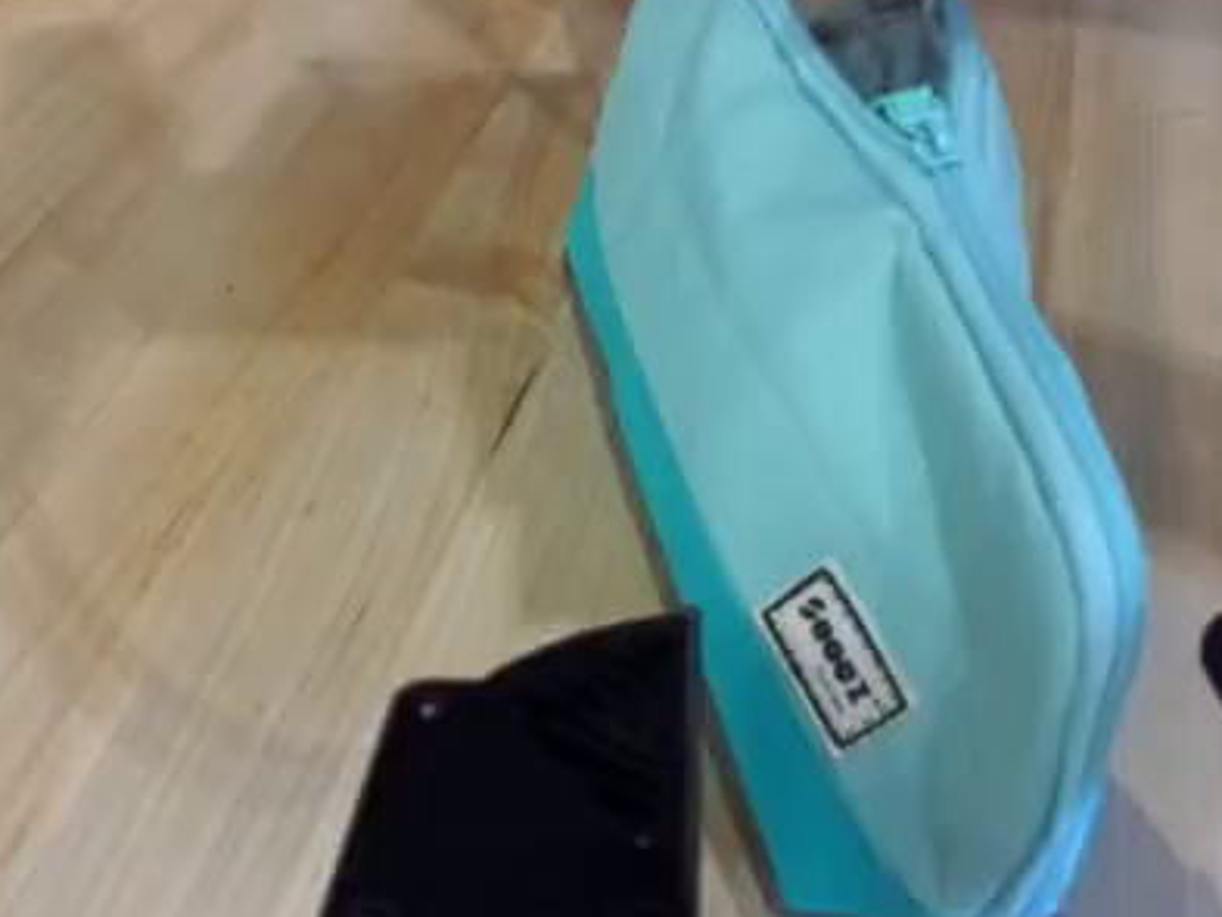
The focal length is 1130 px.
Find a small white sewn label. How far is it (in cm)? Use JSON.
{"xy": [834, 660], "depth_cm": 21.7}
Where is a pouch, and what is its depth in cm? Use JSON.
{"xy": [881, 508], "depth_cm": 21.6}
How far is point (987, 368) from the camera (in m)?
0.21
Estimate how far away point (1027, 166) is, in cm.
38.4
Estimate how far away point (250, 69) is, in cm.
34.9
